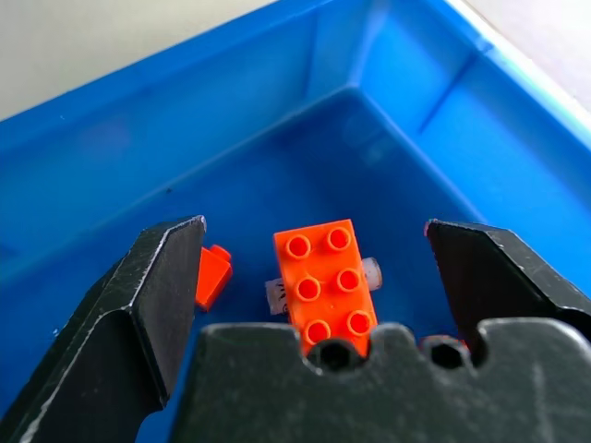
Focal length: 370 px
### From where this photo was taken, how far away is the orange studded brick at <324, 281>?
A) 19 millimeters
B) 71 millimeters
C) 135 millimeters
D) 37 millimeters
C

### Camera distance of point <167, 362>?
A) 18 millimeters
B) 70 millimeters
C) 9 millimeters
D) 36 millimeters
B

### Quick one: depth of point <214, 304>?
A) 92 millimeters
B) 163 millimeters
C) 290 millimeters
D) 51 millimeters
B

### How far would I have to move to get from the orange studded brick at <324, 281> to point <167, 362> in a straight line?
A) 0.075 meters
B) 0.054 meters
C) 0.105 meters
A

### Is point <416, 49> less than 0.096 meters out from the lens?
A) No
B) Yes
A

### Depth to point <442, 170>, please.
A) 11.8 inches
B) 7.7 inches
B

